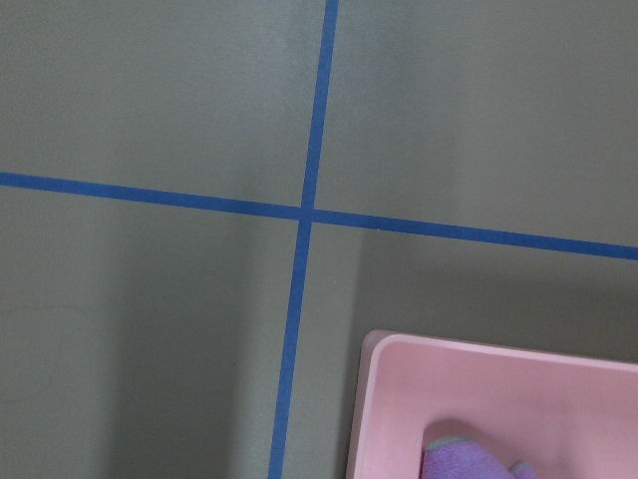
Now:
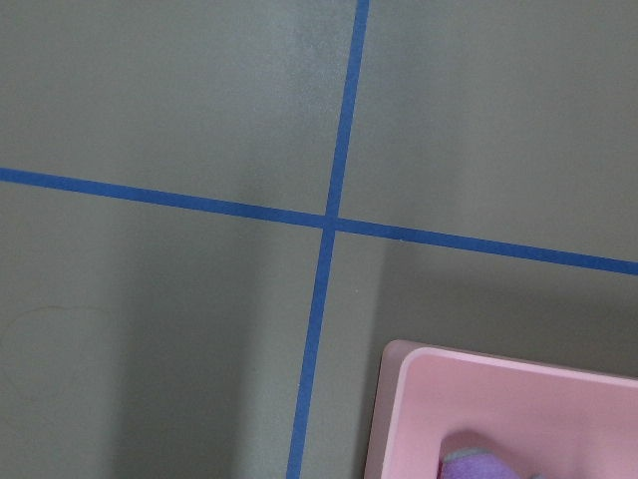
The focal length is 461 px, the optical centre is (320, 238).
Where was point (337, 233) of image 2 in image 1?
[313, 224]
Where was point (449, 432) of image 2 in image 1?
[431, 420]
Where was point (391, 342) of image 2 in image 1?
[370, 332]
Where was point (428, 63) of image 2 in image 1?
[401, 50]
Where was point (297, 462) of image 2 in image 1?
[280, 455]
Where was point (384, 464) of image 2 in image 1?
[357, 453]
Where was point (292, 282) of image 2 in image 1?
[270, 275]
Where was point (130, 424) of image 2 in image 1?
[110, 422]
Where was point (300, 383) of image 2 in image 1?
[280, 376]
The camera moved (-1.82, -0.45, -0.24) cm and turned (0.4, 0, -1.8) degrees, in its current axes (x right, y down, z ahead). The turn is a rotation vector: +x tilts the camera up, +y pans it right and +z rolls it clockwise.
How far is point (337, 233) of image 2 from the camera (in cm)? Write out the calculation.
Match in image 1: (313, 224)
Lens distortion: small
Corrected for the turn = (313, 224) rotated by (-0.4, 0, 1.8) degrees = (313, 227)
Shift in x = 313 − 337 = -24 px
Pixels from centre = 313 − 320 = -7 px
Depth = (focal length × move right − pixels from centre × move ahead) / shift = (461 × (-1.82) − (-7) × (-0.24)) / (-24) = (-839.02 − 1.68) / (-24) = -840.7 / (-24) = 35.0 cm
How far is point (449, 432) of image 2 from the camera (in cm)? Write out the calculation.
Match in image 1: (431, 420)
Lens distortion: small
Corrected for the turn = (431, 420) rotated by (-0.4, 0, 1.8) degrees = (425, 427)
Shift in x = 425 − 449 = -24 px
Pixels from centre = 425 − 320 = 105 px
Depth = (focal length × move right − pixels from centre × move ahead) / shift = (461 × (-1.82) − 105 × (-0.24)) / (-24) = (-839.02 − (-25.2)) / (-24) = -813.82 / (-24) = 33.9 cm
